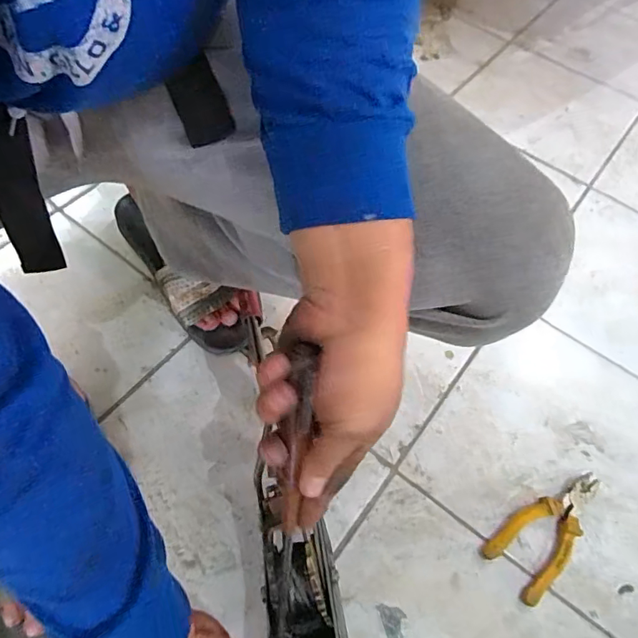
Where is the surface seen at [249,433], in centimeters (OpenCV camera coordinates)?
(-8.3, 13.6, 57.6)

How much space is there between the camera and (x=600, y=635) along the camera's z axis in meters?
0.496

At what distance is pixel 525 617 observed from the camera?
500mm

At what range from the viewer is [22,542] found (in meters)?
0.264

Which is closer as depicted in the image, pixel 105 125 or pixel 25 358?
pixel 25 358

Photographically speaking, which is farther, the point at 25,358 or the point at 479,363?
the point at 479,363

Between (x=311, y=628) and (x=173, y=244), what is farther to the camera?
(x=173, y=244)

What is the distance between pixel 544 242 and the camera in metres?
0.284

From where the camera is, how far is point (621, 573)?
1.730 ft

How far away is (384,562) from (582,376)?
0.360 m

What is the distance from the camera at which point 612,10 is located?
46.47 inches

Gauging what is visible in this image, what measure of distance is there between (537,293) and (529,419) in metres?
0.363

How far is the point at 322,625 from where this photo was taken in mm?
388

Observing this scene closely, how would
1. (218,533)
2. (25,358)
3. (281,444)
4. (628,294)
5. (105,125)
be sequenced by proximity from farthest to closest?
(628,294), (218,533), (105,125), (281,444), (25,358)

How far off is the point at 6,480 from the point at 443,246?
276 millimetres

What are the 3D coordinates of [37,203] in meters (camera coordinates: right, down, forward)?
(-0.198, -0.082, 0.342)

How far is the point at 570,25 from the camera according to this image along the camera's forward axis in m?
1.138

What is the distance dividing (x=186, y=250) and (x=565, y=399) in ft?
1.648

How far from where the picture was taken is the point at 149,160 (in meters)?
0.371

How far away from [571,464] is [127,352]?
560mm

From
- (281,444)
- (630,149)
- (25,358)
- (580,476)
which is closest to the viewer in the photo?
(25,358)

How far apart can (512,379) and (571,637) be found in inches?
10.93

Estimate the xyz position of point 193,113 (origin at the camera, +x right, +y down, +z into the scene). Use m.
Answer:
(-0.086, -0.140, 0.331)
